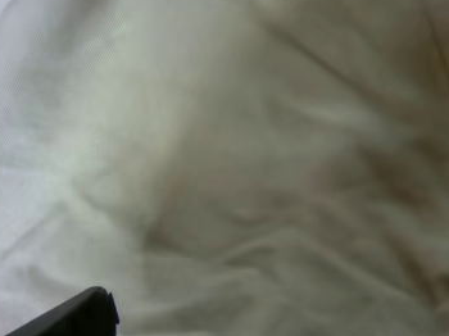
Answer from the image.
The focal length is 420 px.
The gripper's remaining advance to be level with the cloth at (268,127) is 5.5 cm.
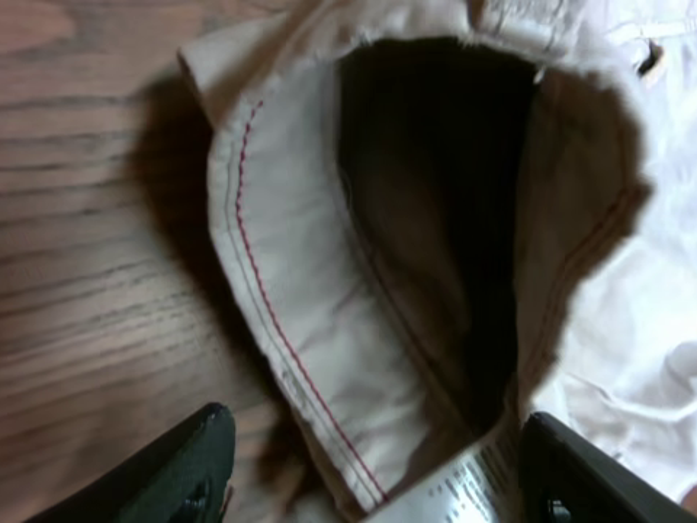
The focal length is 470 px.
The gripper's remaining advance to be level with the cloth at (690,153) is 19.4 cm.
